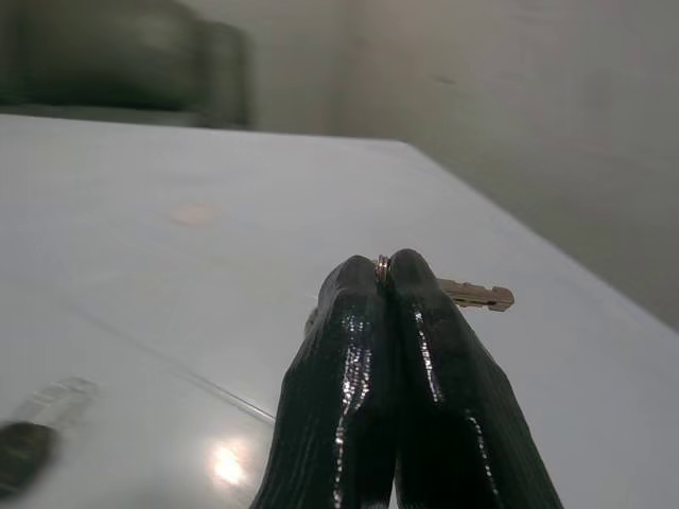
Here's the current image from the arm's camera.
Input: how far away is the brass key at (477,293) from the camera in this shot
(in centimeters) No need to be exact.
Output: It's roughly 11cm from the lens.
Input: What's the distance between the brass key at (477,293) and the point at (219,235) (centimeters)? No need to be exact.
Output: Roughly 32cm in a straight line.
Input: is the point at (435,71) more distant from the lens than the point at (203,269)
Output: Yes.
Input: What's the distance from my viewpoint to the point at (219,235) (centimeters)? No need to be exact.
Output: Depth: 40cm.
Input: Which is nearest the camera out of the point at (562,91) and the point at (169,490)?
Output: It looks like the point at (169,490) is nearer.
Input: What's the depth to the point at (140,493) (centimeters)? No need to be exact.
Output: Close to 18cm.
